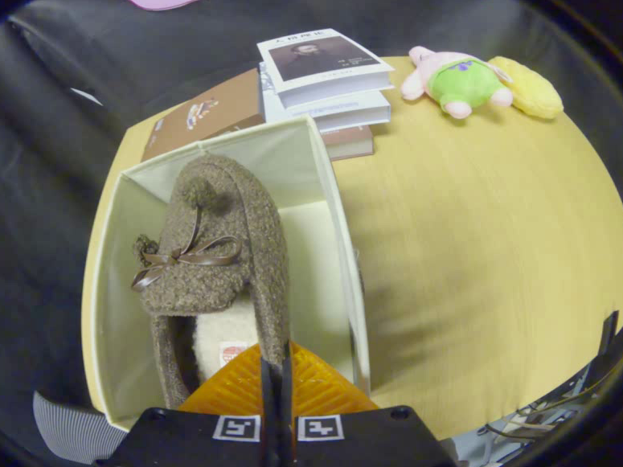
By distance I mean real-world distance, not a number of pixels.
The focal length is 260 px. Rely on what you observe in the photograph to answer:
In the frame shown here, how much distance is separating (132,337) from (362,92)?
16.87 inches

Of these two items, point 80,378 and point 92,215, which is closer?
point 80,378

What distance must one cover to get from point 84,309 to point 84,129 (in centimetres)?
63.7

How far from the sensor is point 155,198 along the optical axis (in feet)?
0.79

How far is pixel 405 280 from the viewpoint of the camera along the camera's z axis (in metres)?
0.29

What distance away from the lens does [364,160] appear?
36.7 centimetres

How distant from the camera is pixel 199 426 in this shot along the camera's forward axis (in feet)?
0.18

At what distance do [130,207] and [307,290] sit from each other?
0.664 feet

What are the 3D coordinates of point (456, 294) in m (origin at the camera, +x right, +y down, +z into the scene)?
(0.170, 0.078, 0.266)

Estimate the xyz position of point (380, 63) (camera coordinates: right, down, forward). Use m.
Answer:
(0.109, -0.282, 0.298)

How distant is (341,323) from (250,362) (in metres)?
0.15

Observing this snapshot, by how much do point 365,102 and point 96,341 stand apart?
1.368 feet

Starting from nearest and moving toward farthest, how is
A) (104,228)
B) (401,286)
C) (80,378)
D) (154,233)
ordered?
(104,228)
(154,233)
(401,286)
(80,378)

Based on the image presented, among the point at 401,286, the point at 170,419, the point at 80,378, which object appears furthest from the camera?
the point at 80,378

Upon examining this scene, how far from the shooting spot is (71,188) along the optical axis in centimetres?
52.9

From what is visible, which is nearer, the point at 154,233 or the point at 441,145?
the point at 154,233

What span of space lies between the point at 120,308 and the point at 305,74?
0.39 meters

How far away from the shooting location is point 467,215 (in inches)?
11.97

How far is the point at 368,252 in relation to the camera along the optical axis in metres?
0.31

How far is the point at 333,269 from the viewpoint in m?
0.28

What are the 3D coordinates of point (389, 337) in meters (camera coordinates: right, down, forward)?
(0.089, 0.129, 0.260)

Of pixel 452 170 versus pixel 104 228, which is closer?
pixel 104 228

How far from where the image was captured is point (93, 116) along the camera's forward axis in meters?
0.56
